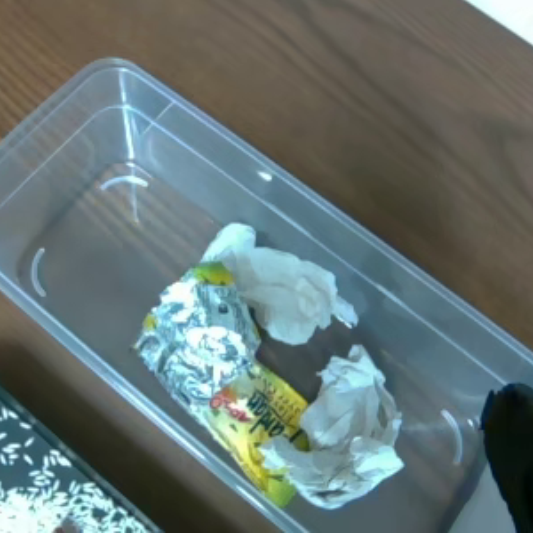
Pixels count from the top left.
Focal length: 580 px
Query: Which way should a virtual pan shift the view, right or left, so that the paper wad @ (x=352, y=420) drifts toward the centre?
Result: Right.
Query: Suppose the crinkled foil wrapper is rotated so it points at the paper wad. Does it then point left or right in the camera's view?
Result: Right.
